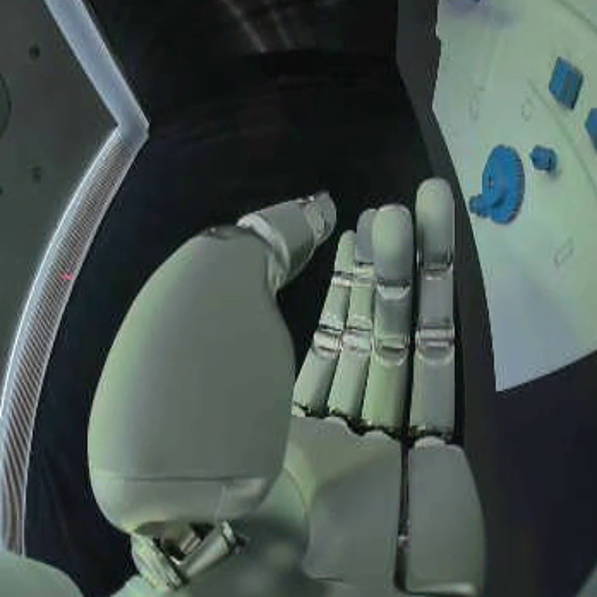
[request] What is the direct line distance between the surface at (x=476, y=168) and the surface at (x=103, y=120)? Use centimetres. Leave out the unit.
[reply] 204.7
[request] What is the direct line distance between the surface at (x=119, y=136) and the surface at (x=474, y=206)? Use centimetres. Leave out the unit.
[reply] 199.7
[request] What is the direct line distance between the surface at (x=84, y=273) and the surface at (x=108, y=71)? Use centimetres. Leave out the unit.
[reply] 141.7
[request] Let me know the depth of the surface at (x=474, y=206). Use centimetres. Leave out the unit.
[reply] 20.9
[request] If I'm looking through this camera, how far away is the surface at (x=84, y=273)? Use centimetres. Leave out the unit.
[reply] 95.6
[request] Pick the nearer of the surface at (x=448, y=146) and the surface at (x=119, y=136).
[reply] surface at (x=448, y=146)
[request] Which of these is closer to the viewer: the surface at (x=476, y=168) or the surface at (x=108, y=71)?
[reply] surface at (x=476, y=168)
